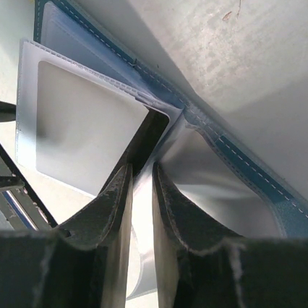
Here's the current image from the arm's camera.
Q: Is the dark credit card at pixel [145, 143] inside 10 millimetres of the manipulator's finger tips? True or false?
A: false
